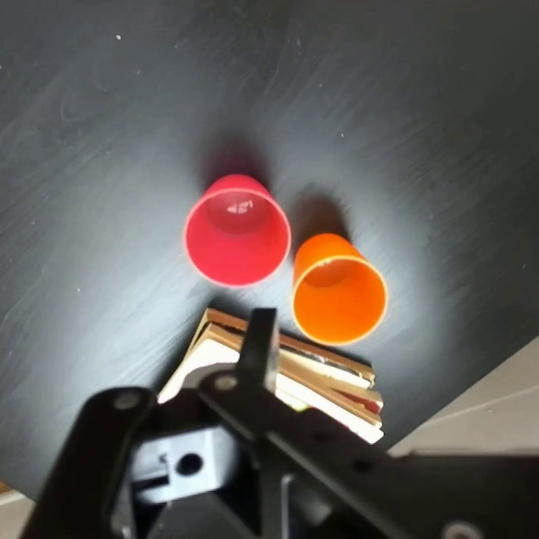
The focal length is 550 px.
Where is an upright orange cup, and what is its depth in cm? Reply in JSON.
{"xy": [340, 299], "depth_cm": 47.7}
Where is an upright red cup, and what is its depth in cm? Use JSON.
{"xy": [236, 239], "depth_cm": 47.4}
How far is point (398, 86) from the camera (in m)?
0.455
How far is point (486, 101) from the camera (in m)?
0.470
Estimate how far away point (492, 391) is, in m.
1.064
